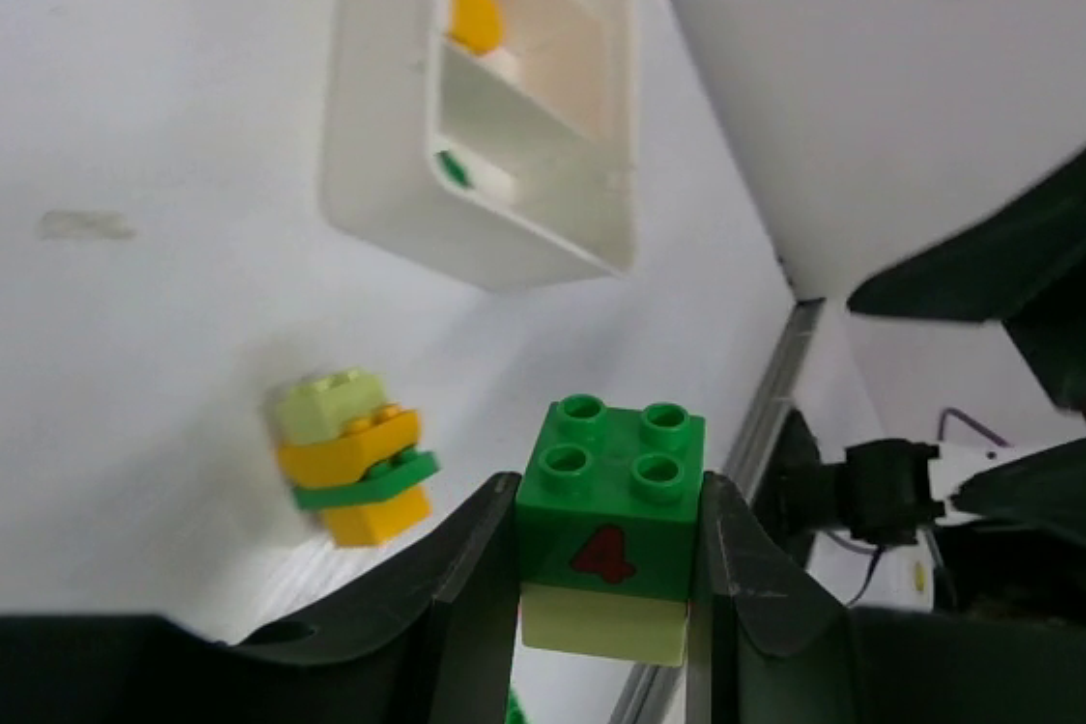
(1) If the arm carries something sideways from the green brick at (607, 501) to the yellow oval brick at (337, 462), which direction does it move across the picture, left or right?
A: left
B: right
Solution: A
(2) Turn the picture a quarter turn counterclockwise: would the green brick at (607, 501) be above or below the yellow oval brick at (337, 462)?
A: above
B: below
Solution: A
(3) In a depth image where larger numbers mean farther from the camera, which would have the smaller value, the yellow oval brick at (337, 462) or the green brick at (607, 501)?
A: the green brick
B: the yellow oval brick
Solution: A
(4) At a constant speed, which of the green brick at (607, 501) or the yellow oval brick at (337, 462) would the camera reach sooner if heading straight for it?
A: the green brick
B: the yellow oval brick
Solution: A
